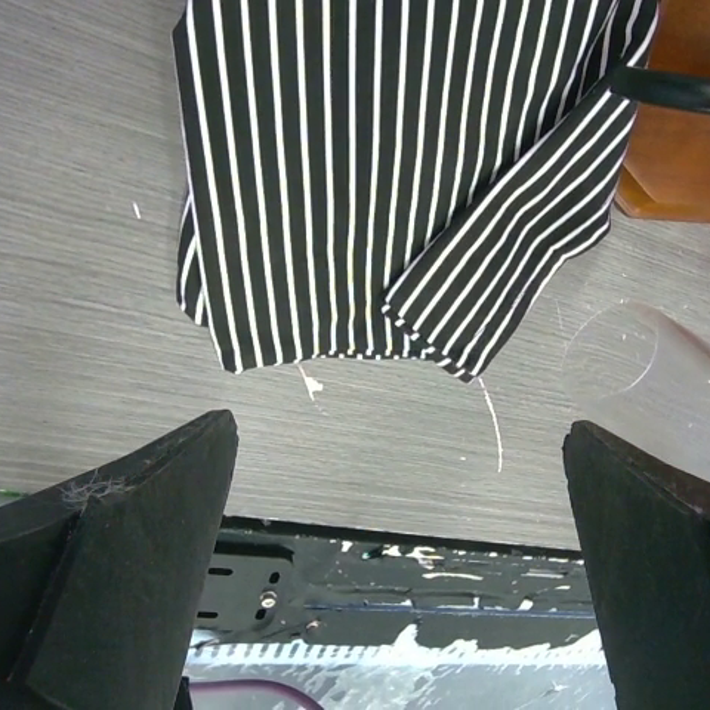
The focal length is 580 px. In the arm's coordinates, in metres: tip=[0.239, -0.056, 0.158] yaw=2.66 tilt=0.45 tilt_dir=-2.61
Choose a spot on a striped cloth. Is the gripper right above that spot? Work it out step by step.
Striped cloth: pixel (404, 161)
Spot straight below the gripper: (328, 256)
Offset right in the image ≈ 0.034 m
Offset up in the image ≈ 0.041 m
Image right, in the arm's axes = (cos(yaw), sin(yaw)) = (cos(2.66), sin(2.66)) = (-0.886, 0.463)
Image up, in the arm's axes = (-sin(yaw), cos(yaw)) = (-0.463, -0.886)
Move = offset right × image right + offset up × image up = 0.034 × (-0.886, 0.463) + 0.041 × (-0.463, -0.886) = (-0.049, -0.021) m
Goal = tip + move = (0.239, -0.056) + (-0.049, -0.021) = (0.190, -0.077) m
Distance to move = √((-0.049)² + (-0.021)²) = 0.053 m
Lined up (within 0.02 m)? 0.053 ≥ 0.02, so no
